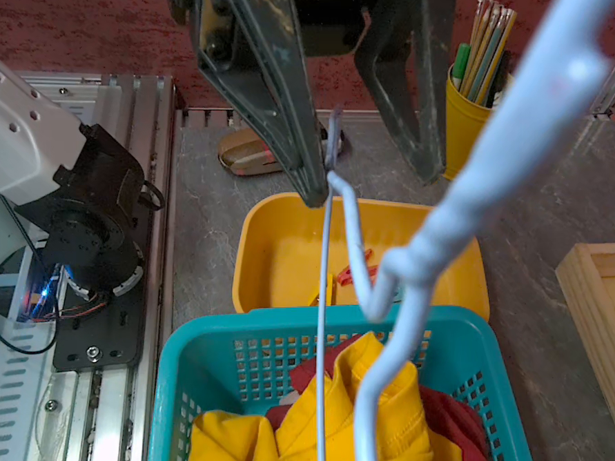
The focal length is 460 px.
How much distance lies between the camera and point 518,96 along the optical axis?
0.061m

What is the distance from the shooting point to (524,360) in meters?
0.464

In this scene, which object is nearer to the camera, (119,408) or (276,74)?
(276,74)

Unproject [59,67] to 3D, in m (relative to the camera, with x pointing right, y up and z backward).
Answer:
(-0.320, 0.197, -0.699)

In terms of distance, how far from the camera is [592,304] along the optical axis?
0.463 meters

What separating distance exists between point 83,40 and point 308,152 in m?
0.621

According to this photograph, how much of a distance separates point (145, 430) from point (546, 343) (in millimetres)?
415

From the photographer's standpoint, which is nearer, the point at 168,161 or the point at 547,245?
the point at 547,245

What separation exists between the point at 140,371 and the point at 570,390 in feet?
1.421

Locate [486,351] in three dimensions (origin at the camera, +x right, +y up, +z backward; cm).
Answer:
(14.8, -9.2, -35.6)

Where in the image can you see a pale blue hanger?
(570, 74)

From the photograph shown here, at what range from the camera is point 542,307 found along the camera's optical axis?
0.505 metres

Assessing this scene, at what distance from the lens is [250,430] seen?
339mm

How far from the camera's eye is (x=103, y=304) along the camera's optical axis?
0.477 metres

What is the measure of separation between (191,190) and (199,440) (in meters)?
0.323

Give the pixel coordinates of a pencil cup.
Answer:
(466,120)

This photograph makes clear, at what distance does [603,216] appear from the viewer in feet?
1.958

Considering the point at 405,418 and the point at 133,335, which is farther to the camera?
the point at 133,335

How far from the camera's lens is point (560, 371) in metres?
0.457
